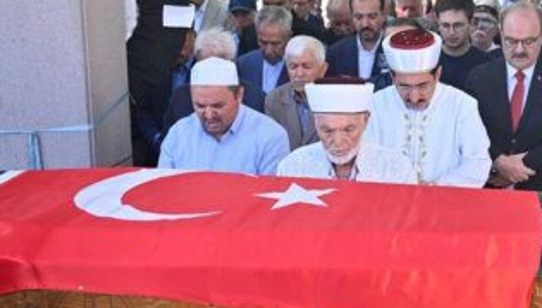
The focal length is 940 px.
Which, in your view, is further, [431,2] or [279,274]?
[431,2]

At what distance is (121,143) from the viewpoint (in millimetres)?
4836

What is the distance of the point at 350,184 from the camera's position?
131 inches

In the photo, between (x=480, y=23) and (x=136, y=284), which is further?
(x=480, y=23)

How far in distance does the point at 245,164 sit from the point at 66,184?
36.1 inches

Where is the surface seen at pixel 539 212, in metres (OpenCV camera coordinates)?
(0.85, 0.19, 2.90)

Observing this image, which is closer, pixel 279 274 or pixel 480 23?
pixel 279 274

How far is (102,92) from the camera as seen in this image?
15.1 ft

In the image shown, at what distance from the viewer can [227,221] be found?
2.99m

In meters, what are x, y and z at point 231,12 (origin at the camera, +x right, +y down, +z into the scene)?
(-0.33, -1.20, 8.04)

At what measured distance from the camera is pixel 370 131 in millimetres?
4326

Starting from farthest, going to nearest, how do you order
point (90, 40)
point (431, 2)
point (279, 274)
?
point (431, 2) → point (90, 40) → point (279, 274)

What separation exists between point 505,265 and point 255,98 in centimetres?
331

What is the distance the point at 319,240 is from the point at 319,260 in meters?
0.09

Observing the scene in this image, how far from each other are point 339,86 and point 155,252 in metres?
1.00

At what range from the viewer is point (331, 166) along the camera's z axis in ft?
11.9

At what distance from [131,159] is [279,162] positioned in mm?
1214

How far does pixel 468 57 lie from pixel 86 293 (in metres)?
3.45

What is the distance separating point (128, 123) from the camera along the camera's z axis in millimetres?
4925

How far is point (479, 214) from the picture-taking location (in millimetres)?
2932

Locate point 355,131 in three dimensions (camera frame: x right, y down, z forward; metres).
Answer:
(0.32, -0.08, 3.51)

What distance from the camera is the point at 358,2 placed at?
20.6 ft

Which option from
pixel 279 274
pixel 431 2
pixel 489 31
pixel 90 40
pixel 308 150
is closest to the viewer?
pixel 279 274
